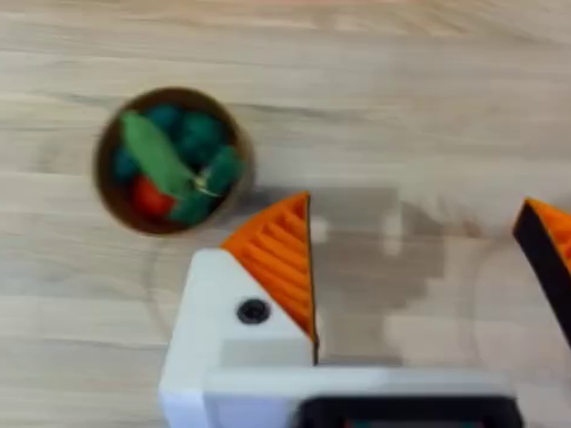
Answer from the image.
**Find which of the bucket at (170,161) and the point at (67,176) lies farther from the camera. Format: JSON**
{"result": "point at (67,176)"}

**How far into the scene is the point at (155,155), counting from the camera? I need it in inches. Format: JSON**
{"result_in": 17.1}

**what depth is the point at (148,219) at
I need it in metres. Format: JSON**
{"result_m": 0.456}

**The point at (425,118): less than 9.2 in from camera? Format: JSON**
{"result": false}

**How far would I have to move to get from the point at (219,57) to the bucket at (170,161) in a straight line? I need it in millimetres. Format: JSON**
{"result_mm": 177}

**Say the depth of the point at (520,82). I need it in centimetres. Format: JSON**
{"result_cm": 50.8}

